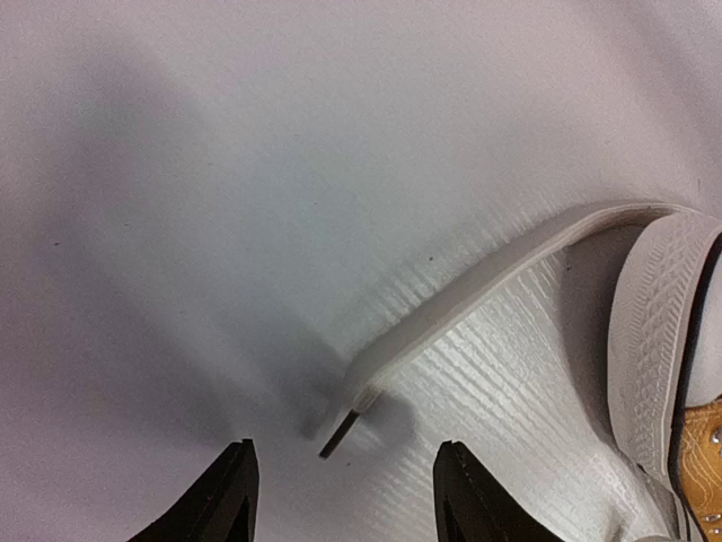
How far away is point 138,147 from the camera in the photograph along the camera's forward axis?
9.2cm

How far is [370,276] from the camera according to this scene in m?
0.102

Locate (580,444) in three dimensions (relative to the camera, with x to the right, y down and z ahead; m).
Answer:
(0.086, 0.067, 0.115)

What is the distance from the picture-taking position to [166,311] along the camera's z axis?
95mm

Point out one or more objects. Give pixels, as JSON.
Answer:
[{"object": "curled lace", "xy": [468, 298]}]

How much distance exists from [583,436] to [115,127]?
0.186 m

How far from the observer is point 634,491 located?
0.123 metres

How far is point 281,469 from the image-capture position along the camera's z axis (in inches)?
3.95

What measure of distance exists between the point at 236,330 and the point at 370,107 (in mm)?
70

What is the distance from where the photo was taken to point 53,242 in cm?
8.9

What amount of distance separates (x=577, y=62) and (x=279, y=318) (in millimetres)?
134

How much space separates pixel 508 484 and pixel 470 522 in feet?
0.189

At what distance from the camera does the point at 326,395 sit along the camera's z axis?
10.1cm

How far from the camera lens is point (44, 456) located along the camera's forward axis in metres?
0.089

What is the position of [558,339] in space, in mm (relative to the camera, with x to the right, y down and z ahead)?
(68, 25, 111)
